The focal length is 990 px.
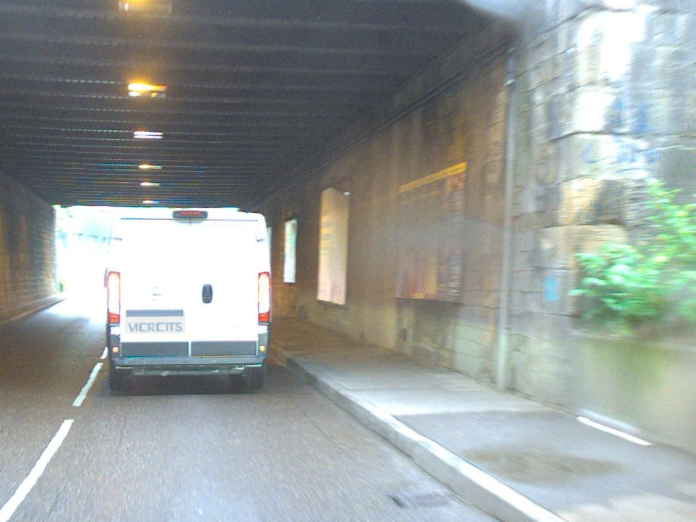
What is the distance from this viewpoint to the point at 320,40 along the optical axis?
15.0 metres

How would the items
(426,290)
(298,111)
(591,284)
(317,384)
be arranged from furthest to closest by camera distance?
(298,111)
(426,290)
(317,384)
(591,284)

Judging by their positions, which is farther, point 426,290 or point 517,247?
point 426,290

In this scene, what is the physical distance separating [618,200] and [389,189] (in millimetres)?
8226

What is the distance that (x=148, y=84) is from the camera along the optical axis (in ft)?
56.7

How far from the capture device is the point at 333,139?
24072 mm

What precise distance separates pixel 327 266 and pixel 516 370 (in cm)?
1272

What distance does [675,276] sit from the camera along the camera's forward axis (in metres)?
8.50

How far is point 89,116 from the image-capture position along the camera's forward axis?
21402mm

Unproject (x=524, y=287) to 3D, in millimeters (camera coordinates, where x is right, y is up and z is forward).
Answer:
(1998, -282, 11231)

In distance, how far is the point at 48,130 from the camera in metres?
22.8

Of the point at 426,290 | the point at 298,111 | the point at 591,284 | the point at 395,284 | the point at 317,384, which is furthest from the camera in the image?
the point at 298,111

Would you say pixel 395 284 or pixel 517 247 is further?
pixel 395 284

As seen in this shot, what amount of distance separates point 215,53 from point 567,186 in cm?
643

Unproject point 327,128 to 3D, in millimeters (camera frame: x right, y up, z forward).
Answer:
(-465, 2862, 22526)

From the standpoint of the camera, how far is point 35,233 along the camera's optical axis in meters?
39.2

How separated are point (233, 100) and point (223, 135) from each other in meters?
4.41

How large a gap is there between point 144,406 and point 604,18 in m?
6.59

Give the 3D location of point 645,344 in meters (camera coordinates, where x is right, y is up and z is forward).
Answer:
(2.55, -0.68, 8.52)

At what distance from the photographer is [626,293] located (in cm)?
976

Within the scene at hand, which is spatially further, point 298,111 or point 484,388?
point 298,111

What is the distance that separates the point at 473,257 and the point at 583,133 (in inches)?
138

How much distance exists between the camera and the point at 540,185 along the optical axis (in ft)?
35.9
